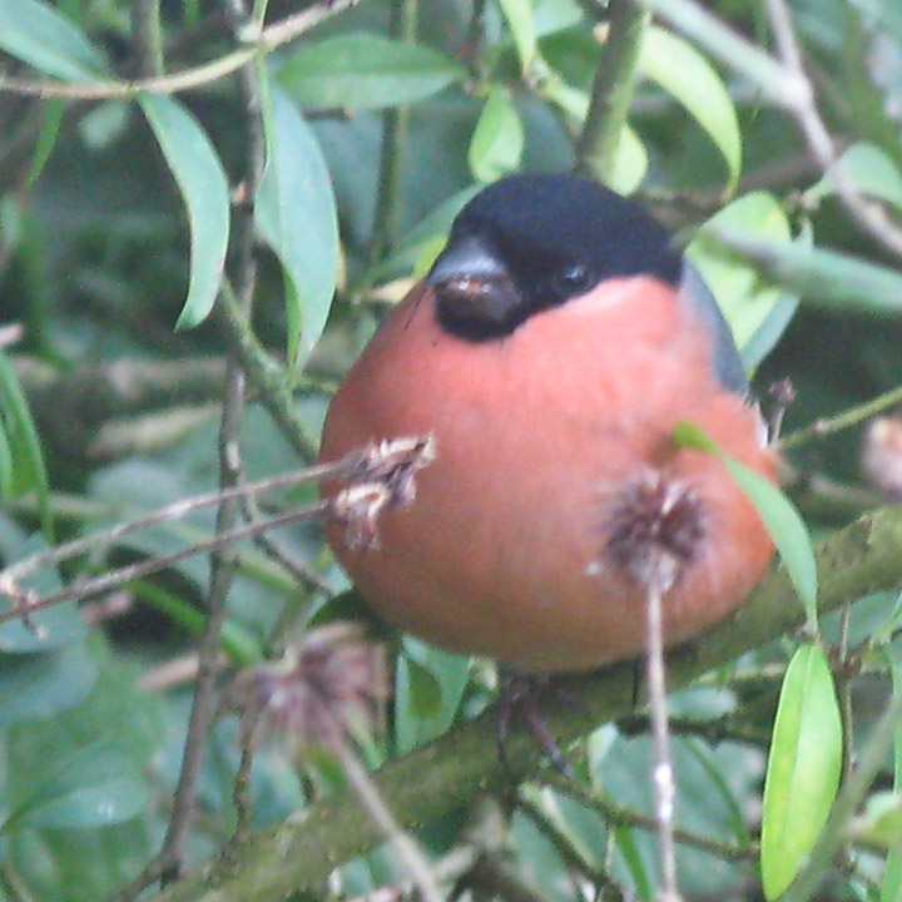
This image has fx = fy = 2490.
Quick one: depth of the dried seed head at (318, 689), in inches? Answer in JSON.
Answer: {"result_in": 13.6}
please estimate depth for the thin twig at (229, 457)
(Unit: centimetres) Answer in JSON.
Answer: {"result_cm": 48.4}
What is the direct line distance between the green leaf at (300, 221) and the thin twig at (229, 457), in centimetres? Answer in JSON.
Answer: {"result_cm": 8.7}
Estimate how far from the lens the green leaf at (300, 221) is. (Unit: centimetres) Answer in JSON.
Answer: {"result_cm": 40.8}
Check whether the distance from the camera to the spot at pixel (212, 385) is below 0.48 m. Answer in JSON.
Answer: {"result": false}
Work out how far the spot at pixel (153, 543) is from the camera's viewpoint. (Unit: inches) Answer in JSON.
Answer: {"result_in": 22.7}
